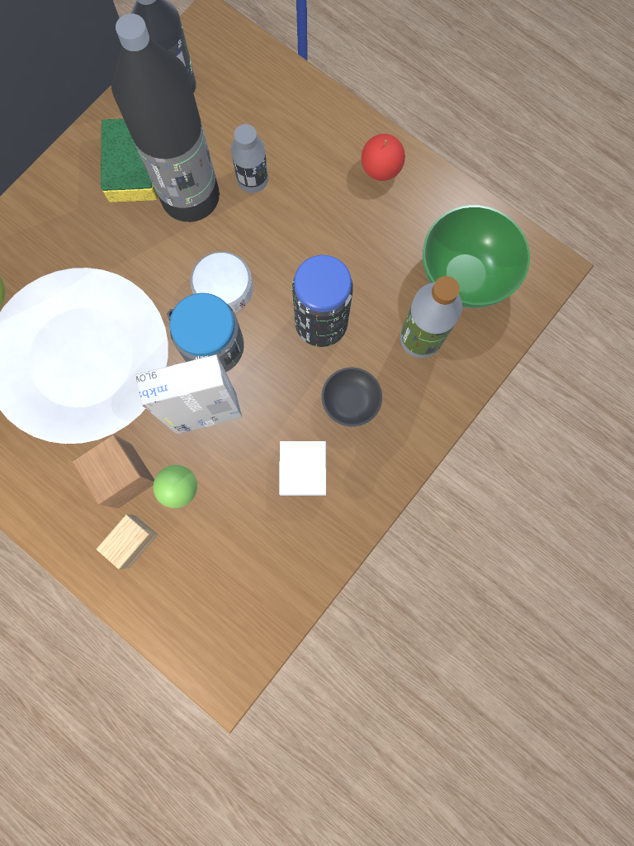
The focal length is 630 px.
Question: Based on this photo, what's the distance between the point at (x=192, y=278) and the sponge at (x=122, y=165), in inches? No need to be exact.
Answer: 8 inches

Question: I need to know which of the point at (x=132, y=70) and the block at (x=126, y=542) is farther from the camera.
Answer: the block at (x=126, y=542)

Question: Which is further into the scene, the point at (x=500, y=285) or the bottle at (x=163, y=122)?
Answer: the point at (x=500, y=285)

